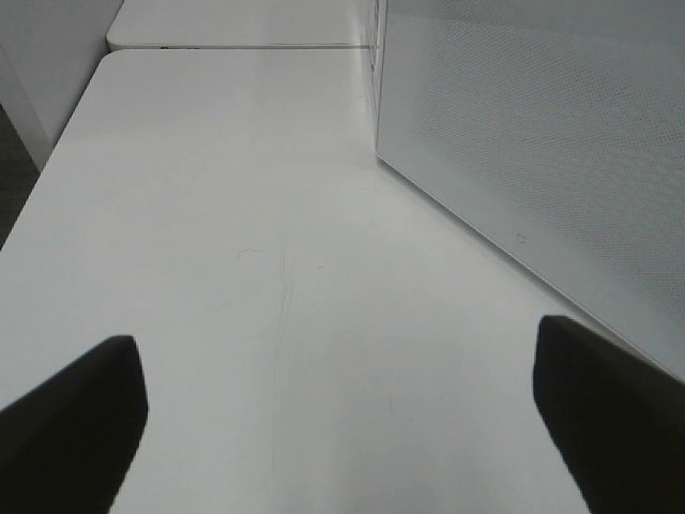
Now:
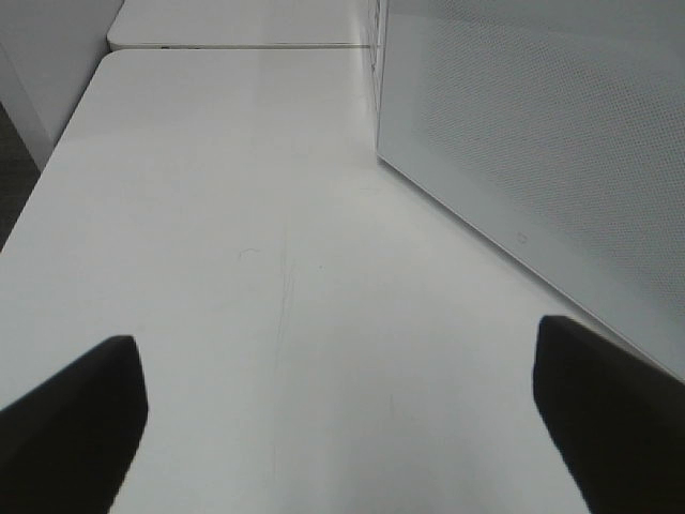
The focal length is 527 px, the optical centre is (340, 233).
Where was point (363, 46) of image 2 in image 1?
[362, 46]
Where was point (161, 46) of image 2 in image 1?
[160, 46]
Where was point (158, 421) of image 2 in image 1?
[158, 422]
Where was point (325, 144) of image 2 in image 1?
[325, 144]
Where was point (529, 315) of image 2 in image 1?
[529, 315]
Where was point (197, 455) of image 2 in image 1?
[197, 457]
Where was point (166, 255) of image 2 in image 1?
[165, 256]
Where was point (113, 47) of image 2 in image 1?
[113, 47]
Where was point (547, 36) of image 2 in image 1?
[548, 37]
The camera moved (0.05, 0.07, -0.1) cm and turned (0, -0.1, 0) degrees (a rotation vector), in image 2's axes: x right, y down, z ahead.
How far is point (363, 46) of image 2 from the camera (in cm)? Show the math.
In image 1: (362, 46)
Lens distortion: small
With the camera's turn undone = (362, 46) rotated by (0, 0.1, 0) degrees = (363, 46)
Disparity in x = 363 - 363 = 0 px, too small to triangulate
Depth ~ 72.7 cm
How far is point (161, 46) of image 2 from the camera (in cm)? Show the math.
In image 1: (160, 46)
Lens distortion: small
With the camera's turn undone = (160, 46) rotated by (0, 0.1, 0) degrees = (161, 46)
Disparity in x = 161 - 161 = 0 px, too small to triangulate
Depth ~ 72.7 cm
